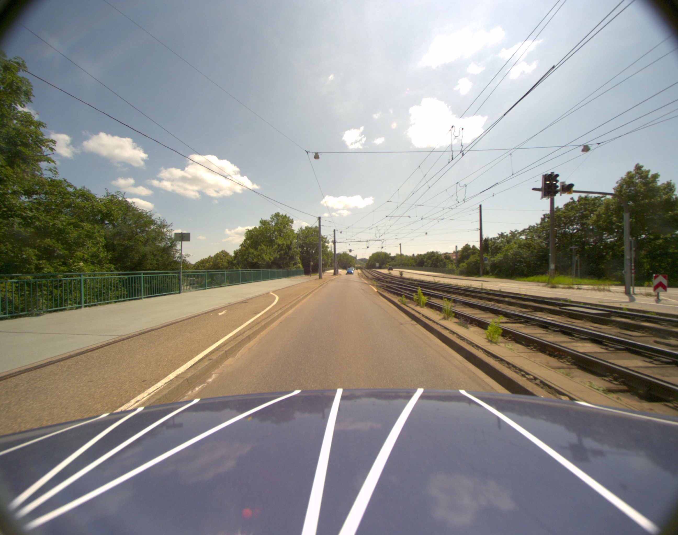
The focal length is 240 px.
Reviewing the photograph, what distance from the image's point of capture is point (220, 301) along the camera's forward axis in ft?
39.0

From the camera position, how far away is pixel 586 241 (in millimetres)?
30359

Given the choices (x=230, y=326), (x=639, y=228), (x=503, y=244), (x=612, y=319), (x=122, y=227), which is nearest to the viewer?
(x=230, y=326)

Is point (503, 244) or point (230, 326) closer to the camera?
point (230, 326)

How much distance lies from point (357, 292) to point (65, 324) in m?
12.6

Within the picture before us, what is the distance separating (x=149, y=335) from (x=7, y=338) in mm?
3087

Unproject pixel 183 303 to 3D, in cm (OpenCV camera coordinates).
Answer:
(-727, 156, 1103)

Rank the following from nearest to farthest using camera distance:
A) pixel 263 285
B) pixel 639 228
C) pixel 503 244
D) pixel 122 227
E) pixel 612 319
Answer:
1. pixel 612 319
2. pixel 263 285
3. pixel 639 228
4. pixel 122 227
5. pixel 503 244

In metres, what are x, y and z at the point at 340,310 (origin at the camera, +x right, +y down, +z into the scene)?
(0.01, 1.56, 9.27)

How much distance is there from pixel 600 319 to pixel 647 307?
19.7ft

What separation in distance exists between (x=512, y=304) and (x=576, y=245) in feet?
93.6

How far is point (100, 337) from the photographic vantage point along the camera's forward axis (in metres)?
5.90

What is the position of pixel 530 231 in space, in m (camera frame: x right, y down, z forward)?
(28.92, -5.95, 36.25)

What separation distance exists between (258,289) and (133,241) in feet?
90.4

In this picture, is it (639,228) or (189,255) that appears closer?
(639,228)

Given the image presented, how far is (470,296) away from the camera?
40.7ft

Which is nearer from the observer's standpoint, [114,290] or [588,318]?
[588,318]

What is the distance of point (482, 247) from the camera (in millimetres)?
37969

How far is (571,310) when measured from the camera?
837cm

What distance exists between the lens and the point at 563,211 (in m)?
29.4

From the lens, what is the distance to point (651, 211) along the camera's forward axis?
22883 millimetres

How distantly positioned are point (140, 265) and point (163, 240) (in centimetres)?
516

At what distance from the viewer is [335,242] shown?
53735 millimetres
